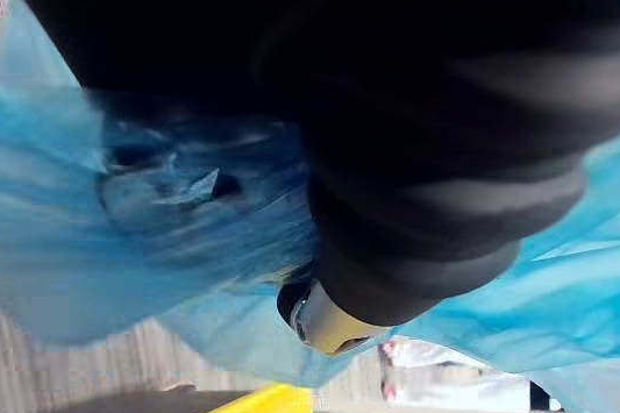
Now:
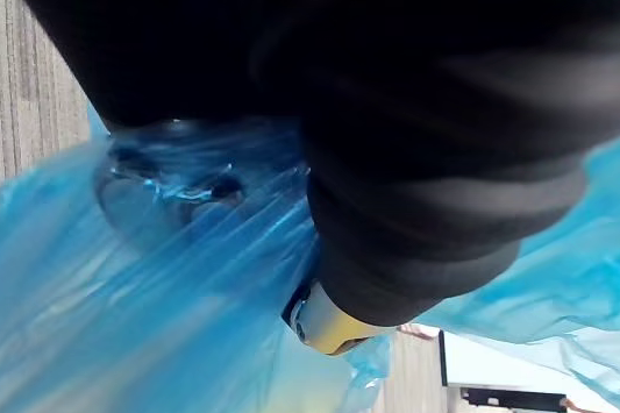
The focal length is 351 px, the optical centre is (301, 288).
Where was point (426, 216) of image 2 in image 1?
on the gripper
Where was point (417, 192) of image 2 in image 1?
on the gripper
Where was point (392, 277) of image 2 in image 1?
on the gripper
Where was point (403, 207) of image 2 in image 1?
on the gripper
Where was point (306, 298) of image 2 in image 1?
on the gripper
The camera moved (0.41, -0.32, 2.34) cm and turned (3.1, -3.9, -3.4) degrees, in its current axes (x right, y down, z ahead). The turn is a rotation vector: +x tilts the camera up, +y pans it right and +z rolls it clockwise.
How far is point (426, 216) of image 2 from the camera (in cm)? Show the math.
In image 1: it moves with the camera, so can't triangulate
Estimated depth ≈ 6.5 cm
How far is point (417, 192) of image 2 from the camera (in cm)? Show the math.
In image 1: it moves with the camera, so can't triangulate
Estimated depth ≈ 6.1 cm
